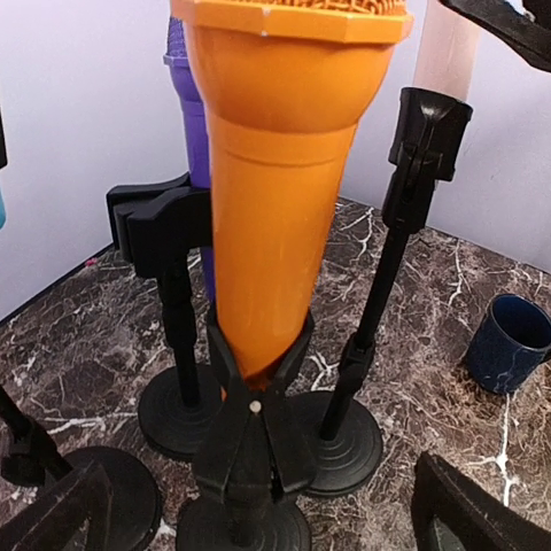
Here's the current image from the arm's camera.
the stand at pixel (x=344, y=435) offset from gripper (L/R) (m; count left as positive): -0.081
offset from gripper axis to the purple microphone at pixel (x=176, y=57) (m; count left and down as positive): (0.042, -0.117)
fingertips to the purple microphone at pixel (x=176, y=57) along approach axis (m): 0.145
